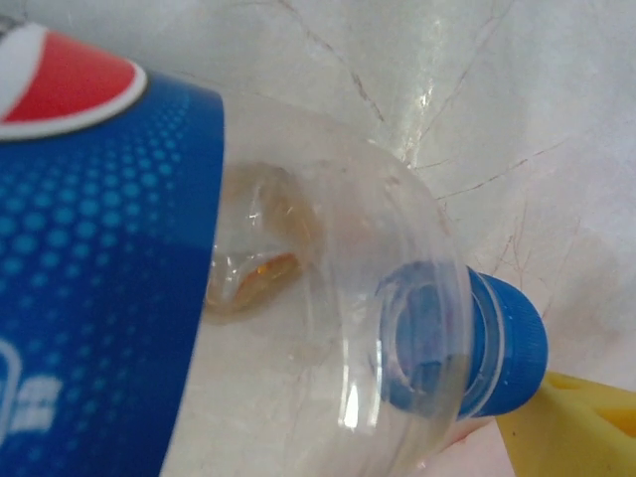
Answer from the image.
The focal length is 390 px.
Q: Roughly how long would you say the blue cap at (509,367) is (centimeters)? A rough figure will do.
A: 3 centimeters
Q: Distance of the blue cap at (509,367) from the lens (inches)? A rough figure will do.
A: 3 inches
